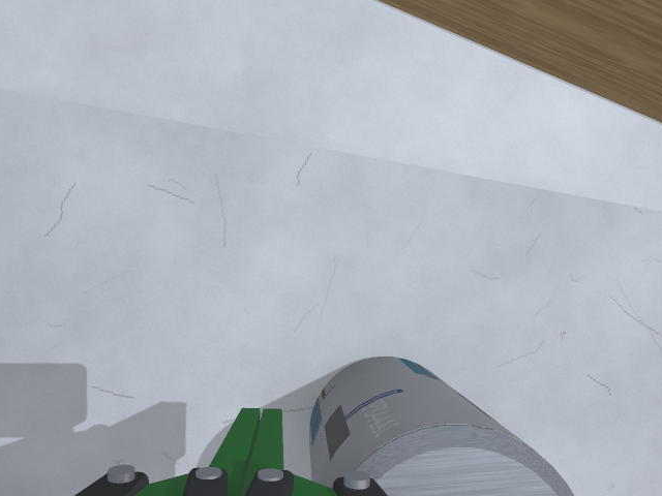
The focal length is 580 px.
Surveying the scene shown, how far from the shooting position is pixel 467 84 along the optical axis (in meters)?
0.269

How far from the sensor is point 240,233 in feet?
0.847

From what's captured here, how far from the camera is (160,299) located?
0.837 ft

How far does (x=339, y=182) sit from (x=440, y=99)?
0.197 ft

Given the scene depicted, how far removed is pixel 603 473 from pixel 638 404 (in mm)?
34

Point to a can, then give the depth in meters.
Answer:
(419, 437), 0.140 meters

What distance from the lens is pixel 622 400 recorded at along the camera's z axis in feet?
0.869

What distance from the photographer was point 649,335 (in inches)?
10.51

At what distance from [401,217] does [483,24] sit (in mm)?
751

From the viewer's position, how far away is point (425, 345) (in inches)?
10.27

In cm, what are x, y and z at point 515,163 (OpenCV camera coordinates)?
(8.4, -3.8, 26.9)

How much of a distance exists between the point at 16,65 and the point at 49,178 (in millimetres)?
54

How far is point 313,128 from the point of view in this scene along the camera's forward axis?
26.4 centimetres

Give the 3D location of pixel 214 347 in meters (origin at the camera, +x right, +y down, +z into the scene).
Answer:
(-0.051, 0.044, 0.256)

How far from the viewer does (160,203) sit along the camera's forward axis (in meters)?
0.257
